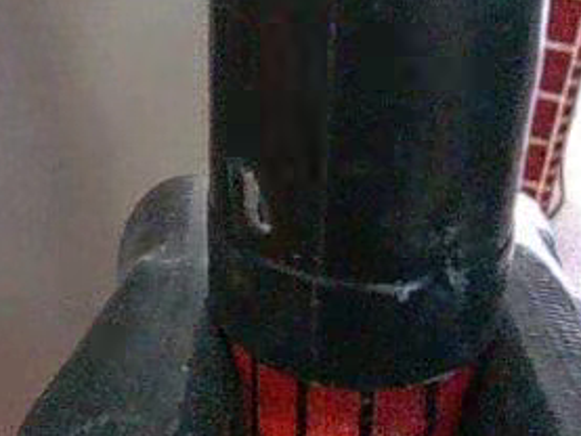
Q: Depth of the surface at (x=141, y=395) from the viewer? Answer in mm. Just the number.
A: 63
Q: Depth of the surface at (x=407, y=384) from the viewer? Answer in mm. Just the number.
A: 66
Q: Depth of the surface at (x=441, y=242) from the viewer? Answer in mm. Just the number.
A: 61
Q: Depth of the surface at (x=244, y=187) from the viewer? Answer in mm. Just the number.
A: 61
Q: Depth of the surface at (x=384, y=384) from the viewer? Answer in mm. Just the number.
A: 66
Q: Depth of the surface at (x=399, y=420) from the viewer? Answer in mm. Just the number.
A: 68
